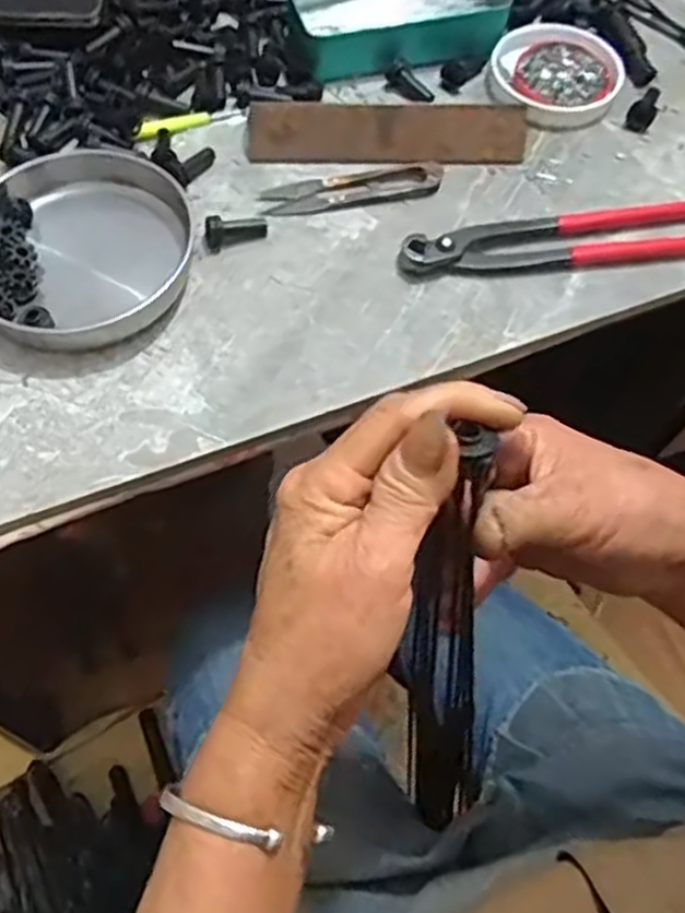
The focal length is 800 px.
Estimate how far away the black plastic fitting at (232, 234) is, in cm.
49.1
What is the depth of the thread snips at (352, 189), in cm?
51.4
